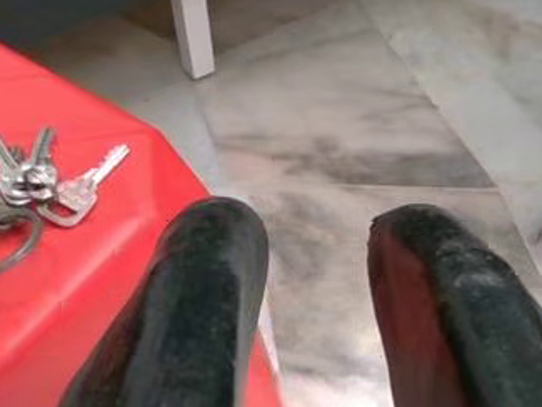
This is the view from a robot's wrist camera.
the depth at the point at (89, 277)?
Answer: 25.5 centimeters, roughly.
which one closer to camera, the point at (194, 125) or the point at (25, 169)?
Answer: The point at (25, 169) is in front.
Give me the range from the camera to the point at (334, 44).
Answer: It's about 104.2 centimeters away.
Say the depth of the point at (145, 185).
Answer: Approximately 27.9 centimeters.
